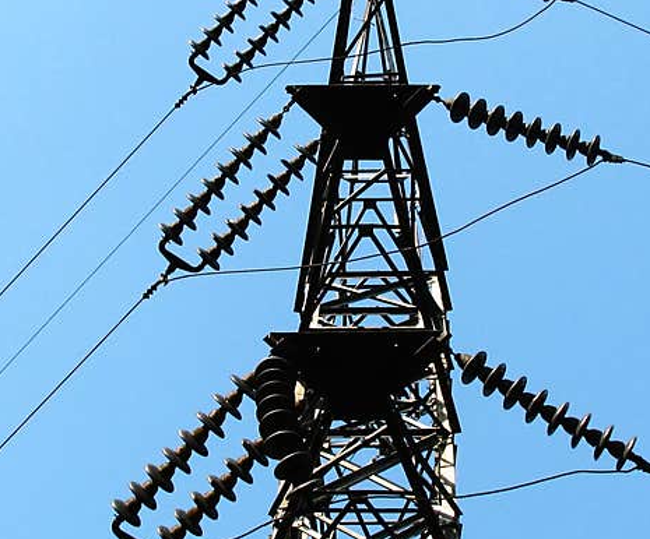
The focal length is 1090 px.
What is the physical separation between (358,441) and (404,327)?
5.50 feet

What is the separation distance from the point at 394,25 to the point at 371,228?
3354 millimetres

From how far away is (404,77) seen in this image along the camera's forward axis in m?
16.9

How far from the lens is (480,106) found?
15022 millimetres

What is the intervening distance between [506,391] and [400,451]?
5.57 ft

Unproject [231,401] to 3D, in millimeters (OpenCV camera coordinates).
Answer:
(-1037, 1465, 12079)

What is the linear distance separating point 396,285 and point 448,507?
3.42m

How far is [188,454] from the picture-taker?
1178 centimetres

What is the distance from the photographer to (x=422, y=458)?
14.3 m

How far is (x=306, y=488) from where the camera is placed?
13079 millimetres

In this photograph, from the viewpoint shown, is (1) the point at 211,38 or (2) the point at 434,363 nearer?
(2) the point at 434,363

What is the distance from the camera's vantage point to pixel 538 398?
11.7m

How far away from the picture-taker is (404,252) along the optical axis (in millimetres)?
14910

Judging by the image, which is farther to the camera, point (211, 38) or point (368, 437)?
point (211, 38)

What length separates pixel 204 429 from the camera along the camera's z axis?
11.9 m

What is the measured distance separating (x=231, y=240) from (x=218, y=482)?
17.5 feet

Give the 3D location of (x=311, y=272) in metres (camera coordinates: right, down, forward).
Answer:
(-0.19, 0.05, 15.00)

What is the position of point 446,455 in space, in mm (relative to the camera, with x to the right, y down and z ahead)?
(1752, 2690, 15578)

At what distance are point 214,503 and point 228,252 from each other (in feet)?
17.4

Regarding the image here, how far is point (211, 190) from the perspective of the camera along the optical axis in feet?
55.4
